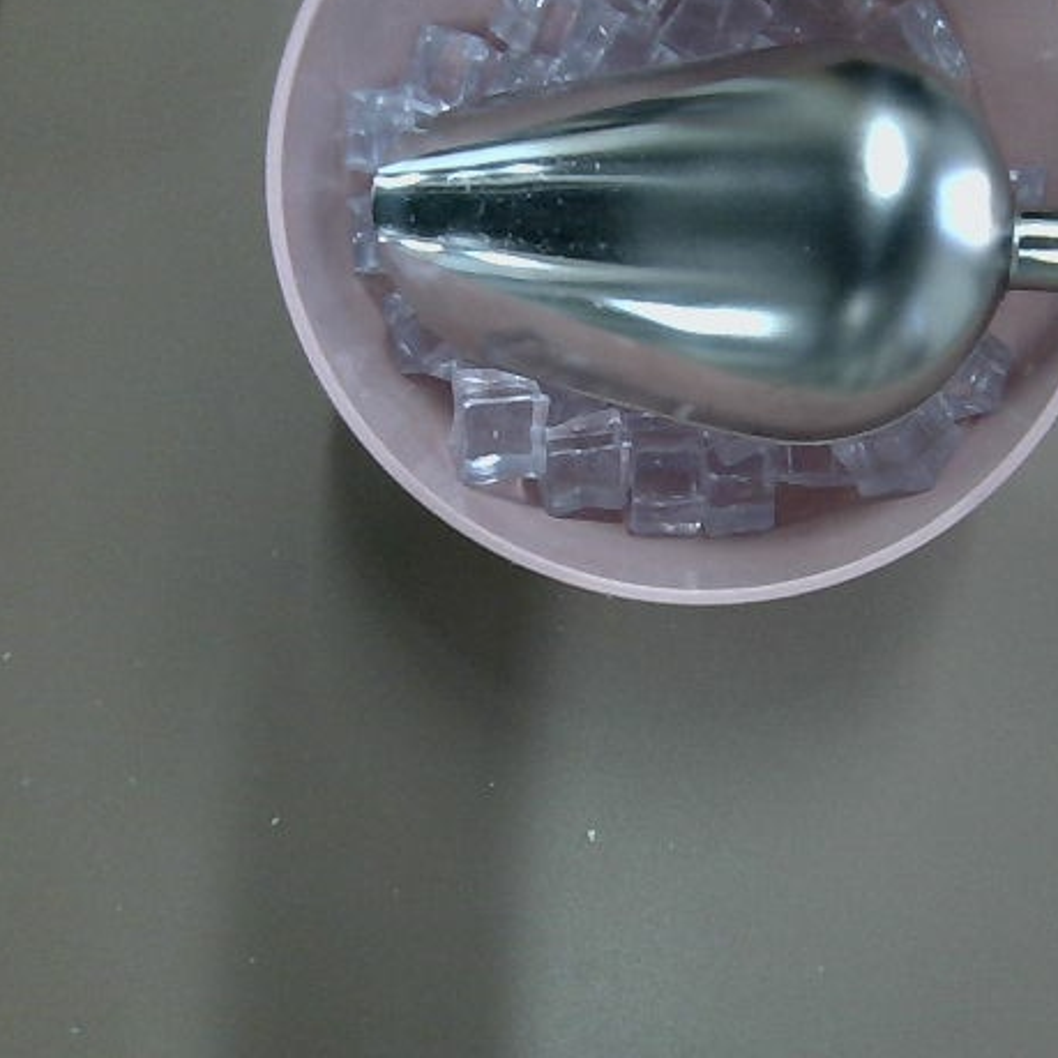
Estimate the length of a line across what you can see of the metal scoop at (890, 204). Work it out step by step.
Actual span ≈ 7.7 cm
Edges: (865, 57), (925, 397)
Span in pixels = √((925 - 865)² + (397 - 57)²) = 345 px
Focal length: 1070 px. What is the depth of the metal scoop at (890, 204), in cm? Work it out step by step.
Distance from the camera = focal length · actual span / span in pixels = 1070 · 7.7 / 345 = 23.9 cm
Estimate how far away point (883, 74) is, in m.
0.23
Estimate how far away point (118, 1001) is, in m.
0.33
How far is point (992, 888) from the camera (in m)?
0.34
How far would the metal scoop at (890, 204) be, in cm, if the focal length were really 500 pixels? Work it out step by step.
Distance from the camera = focal length · actual span / span in pixels = 500 · 7.7 / 345 = 11.2 cm
